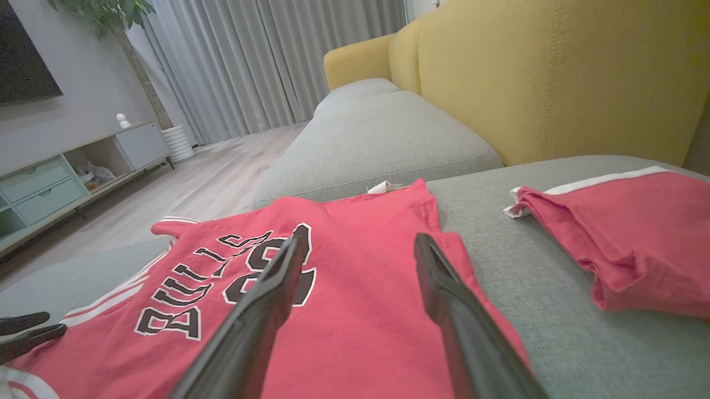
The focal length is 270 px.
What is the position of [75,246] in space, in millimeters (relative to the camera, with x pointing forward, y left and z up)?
(1516, 1617, -142)

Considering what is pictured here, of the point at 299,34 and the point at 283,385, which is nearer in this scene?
the point at 283,385

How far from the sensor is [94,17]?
223.1 cm

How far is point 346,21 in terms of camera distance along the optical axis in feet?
9.612

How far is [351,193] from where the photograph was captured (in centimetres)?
56.3

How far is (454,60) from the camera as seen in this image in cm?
81.9

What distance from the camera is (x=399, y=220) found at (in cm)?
26.8

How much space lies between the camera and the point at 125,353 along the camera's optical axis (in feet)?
0.653

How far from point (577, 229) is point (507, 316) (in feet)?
0.273

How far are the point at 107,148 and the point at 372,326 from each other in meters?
2.864

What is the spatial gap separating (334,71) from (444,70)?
185.2 centimetres

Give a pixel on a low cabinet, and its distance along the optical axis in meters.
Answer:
(55, 178), 1.645 meters

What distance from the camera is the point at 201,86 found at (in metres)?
3.232

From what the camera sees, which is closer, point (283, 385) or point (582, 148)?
point (283, 385)

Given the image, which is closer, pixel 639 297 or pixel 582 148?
pixel 639 297

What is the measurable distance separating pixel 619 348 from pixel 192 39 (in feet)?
13.358

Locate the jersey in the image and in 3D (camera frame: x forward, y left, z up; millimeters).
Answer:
[343,298], at (209, 9, -59)

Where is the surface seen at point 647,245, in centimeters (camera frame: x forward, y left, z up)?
(15.4, -17.2, -1.4)

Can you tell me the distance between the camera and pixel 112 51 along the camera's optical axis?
8.156 ft
